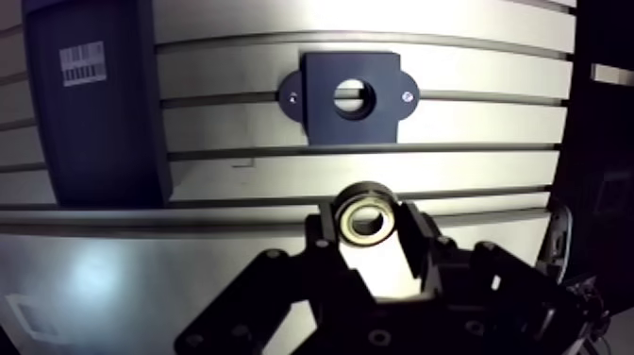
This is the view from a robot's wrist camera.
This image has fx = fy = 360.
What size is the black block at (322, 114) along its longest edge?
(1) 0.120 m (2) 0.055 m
1
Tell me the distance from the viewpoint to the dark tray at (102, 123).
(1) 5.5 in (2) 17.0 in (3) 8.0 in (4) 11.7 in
4
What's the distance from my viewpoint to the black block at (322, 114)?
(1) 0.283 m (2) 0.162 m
1
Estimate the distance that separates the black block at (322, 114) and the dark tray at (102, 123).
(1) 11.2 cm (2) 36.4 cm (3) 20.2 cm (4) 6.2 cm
3
